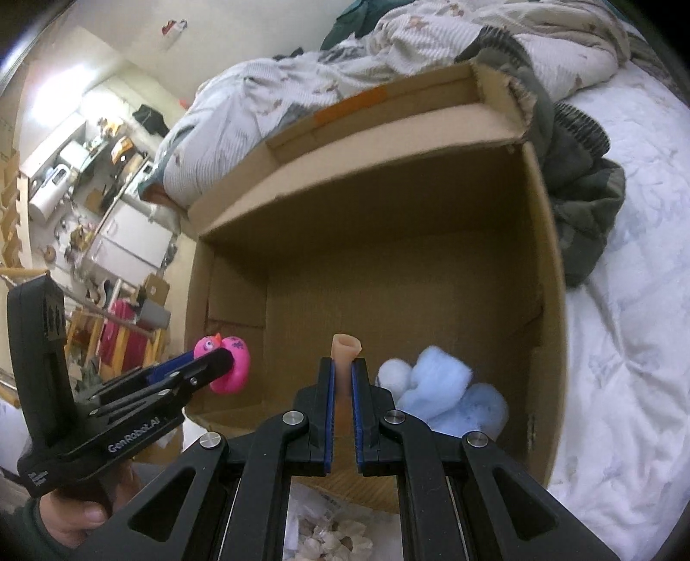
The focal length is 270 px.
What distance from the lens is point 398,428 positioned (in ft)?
0.231

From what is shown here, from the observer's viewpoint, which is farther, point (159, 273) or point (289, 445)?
point (159, 273)

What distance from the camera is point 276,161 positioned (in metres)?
0.335

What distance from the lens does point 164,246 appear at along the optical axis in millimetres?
2290

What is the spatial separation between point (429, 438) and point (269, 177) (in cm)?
32.0

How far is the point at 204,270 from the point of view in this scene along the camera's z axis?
9.51 inches

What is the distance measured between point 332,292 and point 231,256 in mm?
119

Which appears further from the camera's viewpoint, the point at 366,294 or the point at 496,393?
the point at 366,294

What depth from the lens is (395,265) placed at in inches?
9.11

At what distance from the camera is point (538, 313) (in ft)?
0.400

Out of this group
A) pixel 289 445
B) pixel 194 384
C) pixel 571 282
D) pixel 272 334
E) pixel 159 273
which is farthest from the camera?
pixel 159 273

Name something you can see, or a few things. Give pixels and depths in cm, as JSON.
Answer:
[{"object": "beige soft tube", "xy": [345, 350], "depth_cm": 11.6}, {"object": "light blue plush toy", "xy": [444, 389], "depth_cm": 13.1}, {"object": "box", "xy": [388, 225], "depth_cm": 20.4}, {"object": "duck", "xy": [240, 355], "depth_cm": 18.8}]

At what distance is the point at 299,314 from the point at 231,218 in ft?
0.408

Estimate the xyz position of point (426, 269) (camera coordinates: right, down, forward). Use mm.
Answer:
(71, -25, 215)

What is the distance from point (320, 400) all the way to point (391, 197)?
0.134m

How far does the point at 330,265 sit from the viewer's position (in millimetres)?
270

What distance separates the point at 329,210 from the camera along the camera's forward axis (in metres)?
0.186

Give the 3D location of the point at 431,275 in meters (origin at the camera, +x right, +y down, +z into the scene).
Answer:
(0.074, -0.020, 0.212)
